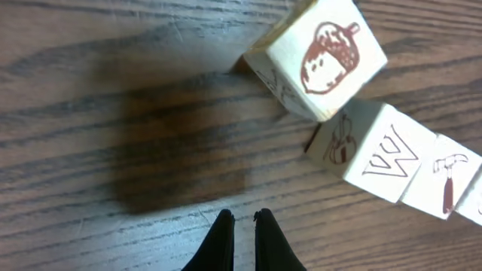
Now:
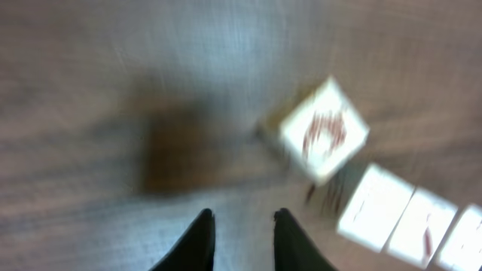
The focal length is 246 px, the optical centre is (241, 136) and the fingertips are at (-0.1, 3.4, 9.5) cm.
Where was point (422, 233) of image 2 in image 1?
[444, 184]
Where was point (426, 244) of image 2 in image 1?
[447, 195]
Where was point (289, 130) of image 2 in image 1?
[282, 56]
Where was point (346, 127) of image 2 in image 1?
[357, 49]
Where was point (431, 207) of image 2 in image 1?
[453, 157]
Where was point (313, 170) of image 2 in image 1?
[315, 108]
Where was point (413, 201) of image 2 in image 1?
[433, 150]
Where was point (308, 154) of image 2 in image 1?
[307, 88]
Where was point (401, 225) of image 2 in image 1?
[420, 176]
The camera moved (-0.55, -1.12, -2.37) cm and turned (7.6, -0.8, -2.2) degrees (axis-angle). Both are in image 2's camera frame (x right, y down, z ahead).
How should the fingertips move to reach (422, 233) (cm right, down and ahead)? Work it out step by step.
In image 1: (444, 184)
Lens distortion: small
With the camera's turn undone = (444, 184) rotated by (-7.6, 0.8, 2.2) degrees = (455, 228)
Disparity in x = 455 − 422 = 33 px
Pixels from centre = 455 − 241 = 214 px
Depth = (focal length × move right − pixels from centre × move ahead) / disparity = (246 × (-0.55) − 214 × (-2.37)) / 33 = (-135.3 − (-507.18)) / 33 = 371.88 / 33 = 11.3 cm
Right of the camera ≈ 8.5 cm
Down from the camera ≈ 4.6 cm
From the fingertips = (right, down, depth) − fingertips = (8.5, 4.6, 11.3) − (-0.1, 3.4, 9.5) = (8.6, 1.2, 1.8) cm
Between the fingers? no
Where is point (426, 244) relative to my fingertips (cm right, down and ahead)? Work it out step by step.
In image 1: (447, 195)
Lens distortion: small
With the camera's turn undone = (447, 195) rotated by (-7.6, 0.8, 2.2) degrees = (459, 240)
Disparity in x = 459 − 426 = 33 px
Pixels from centre = 459 − 241 = 218 px
Depth = (focal length × move right − pixels from centre × move ahead) / disparity = (246 × (-0.55) − 218 × (-2.37)) / 33 = (-135.3 − (-516.66)) / 33 = 381.36 / 33 = 11.6 cm
Right of the camera ≈ 8.9 cm
Down from the camera ≈ 5.2 cm
From the fingertips = (right, down, depth) − fingertips = (8.9, 5.2, 11.6) − (-0.1, 3.4, 9.5) = (9.0, 1.8, 2.1) cm
Between the fingers? no
